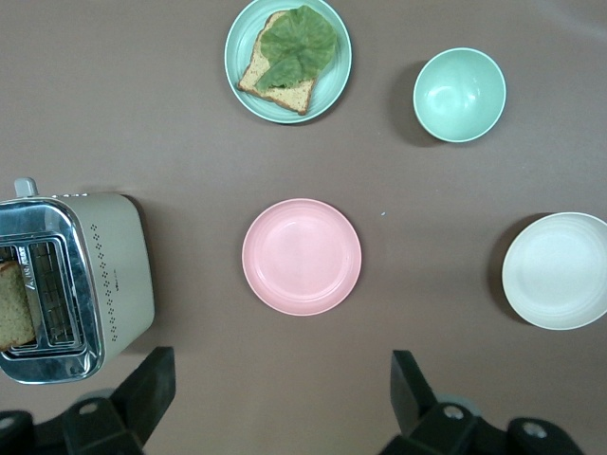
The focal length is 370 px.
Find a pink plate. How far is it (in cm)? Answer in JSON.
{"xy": [302, 255], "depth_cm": 63.3}
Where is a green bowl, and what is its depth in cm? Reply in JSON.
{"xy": [460, 85], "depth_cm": 56.7}
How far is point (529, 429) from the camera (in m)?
0.096
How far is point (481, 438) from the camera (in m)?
0.099
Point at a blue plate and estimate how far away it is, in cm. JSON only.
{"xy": [249, 23], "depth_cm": 57.8}
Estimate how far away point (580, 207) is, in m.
0.597
